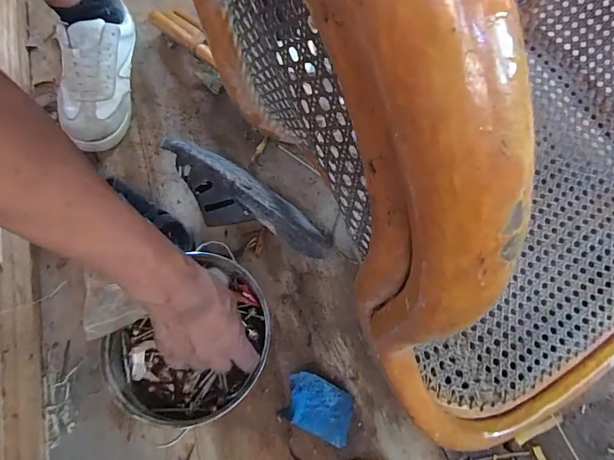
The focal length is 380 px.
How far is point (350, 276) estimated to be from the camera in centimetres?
49.4

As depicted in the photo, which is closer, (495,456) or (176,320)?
(176,320)

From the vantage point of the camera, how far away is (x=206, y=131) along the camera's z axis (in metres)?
0.576

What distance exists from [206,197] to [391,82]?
1.347 feet

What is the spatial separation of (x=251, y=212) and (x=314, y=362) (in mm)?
190

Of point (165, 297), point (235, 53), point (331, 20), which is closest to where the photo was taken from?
point (331, 20)

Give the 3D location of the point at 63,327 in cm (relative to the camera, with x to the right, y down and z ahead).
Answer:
(-28.7, 11.3, 45.9)

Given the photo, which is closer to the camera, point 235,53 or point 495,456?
point 235,53

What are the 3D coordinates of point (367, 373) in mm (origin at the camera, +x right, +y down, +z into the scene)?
(70, 166, 454)

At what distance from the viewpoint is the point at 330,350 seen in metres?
0.462

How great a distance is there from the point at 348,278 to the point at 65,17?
0.532 meters

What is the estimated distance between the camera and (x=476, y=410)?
0.391 metres

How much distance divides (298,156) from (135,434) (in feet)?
1.281

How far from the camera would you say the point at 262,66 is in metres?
0.304

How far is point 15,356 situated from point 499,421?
48.2 cm

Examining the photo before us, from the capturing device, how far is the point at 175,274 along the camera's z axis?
32.4 cm

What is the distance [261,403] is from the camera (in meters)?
0.437

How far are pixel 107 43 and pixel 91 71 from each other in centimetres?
4.5

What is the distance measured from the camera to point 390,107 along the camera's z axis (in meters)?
0.081

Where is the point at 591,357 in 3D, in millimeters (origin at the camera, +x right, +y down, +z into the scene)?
(317, 141, 434)

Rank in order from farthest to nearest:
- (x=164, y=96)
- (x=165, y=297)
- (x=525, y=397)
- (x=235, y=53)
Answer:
1. (x=164, y=96)
2. (x=525, y=397)
3. (x=165, y=297)
4. (x=235, y=53)

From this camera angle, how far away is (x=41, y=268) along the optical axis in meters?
0.478

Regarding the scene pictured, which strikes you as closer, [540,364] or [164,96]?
[540,364]
